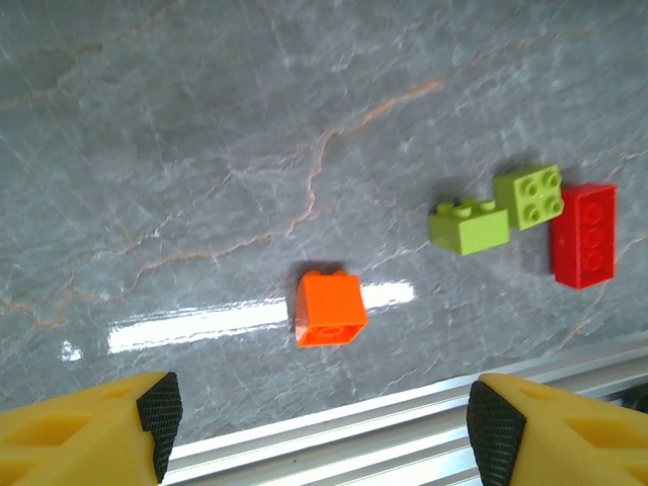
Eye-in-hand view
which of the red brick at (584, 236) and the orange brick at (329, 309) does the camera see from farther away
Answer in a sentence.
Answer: It would be the red brick.
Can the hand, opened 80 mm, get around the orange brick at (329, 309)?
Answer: yes
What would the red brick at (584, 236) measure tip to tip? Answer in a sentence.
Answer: It comes to about 67 mm.
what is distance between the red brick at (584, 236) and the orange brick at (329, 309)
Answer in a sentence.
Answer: I'd say 175 mm.
